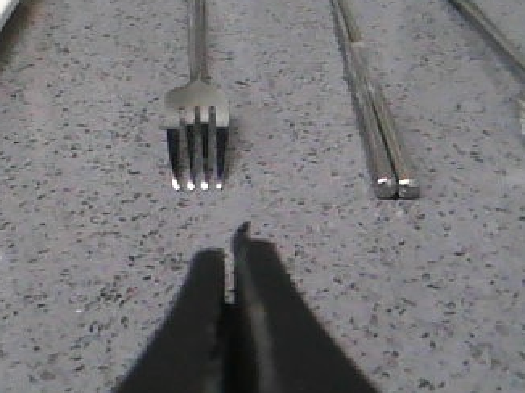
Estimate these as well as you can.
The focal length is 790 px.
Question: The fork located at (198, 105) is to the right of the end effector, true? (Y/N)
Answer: N

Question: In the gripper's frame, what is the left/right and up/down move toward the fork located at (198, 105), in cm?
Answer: left by 1 cm / down by 4 cm

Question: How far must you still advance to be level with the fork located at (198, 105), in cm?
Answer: roughly 17 cm

